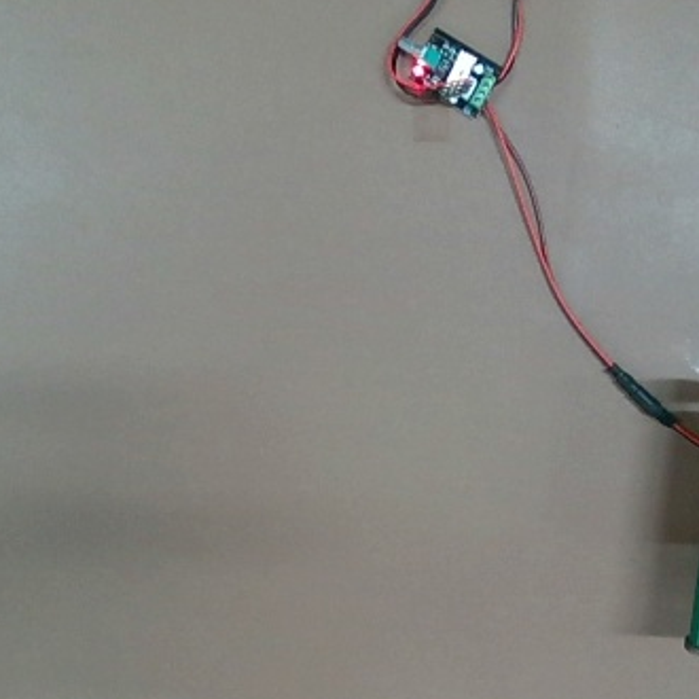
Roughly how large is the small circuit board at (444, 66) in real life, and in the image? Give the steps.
True span: about 5.2 cm
Edges: (417, 50), (490, 94)
Apparent span = sqrt((490 - 417)^2 + (94 - 50)^2) = 85 px
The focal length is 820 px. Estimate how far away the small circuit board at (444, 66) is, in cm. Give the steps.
Depth = focal length * true span / apparent span = 820 * 5.2 / 85 = 50.2 cm
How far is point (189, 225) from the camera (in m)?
0.54
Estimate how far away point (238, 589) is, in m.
0.59
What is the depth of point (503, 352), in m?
0.56
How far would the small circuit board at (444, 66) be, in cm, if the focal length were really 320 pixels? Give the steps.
Depth = focal length * true span / apparent span = 320 * 5.2 / 85 = 19.6 cm
